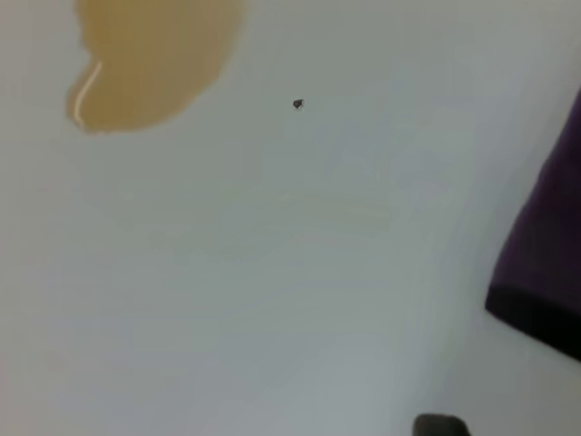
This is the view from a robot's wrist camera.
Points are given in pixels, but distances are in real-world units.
Any idea how far the spot at pixel (366, 263) is from the spot at pixel (67, 13)?
Answer: 0.18 m
How far from the camera would you say the spot at pixel (479, 295) is?
Answer: 0.32 m
Where along the depth axis is the spot at pixel (97, 176), counting from the camera?
Answer: 0.36 m
Give me the range from the camera to the spot at pixel (297, 419).
Answer: 0.32 m
What's the distance from my viewpoint to the spot at pixel (137, 130)?
Answer: 0.36 m
Is the spot at pixel (67, 13) more distant from the camera than 0.9 m?
Answer: no
For this image, determine the depth of the spot at pixel (366, 263).
Answer: 0.33 m
